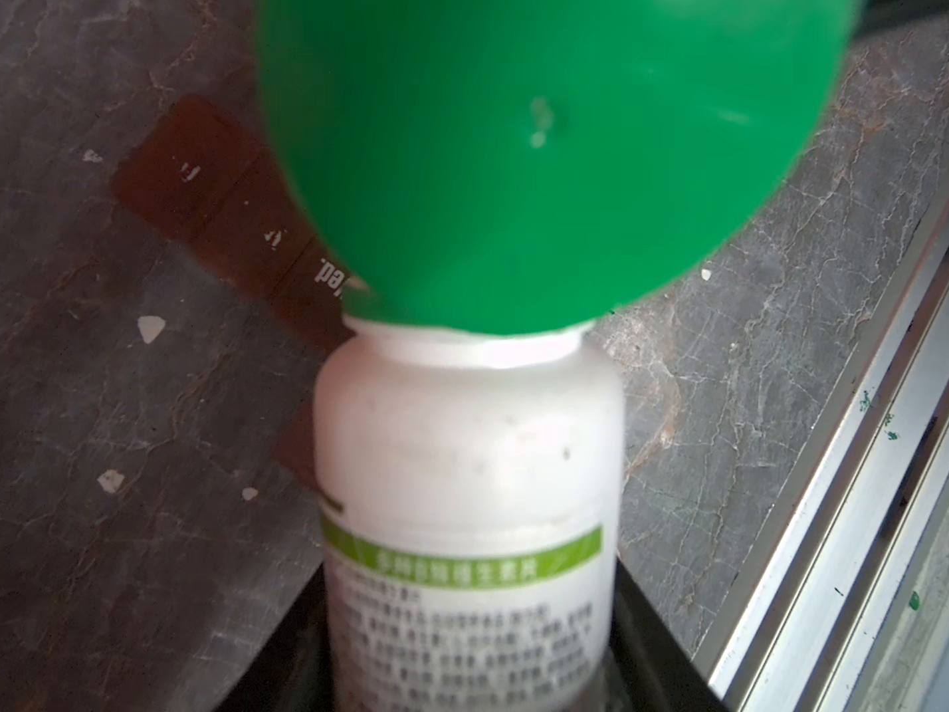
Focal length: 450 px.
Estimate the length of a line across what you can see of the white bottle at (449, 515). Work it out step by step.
Actual span ≈ 4.0 cm
Opposite edges: (323, 515), (617, 515)
Span in pixels = 617 - 323 = 294 px
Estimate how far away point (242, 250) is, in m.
0.141
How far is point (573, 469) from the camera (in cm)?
5.7
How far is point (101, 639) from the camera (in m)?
0.144
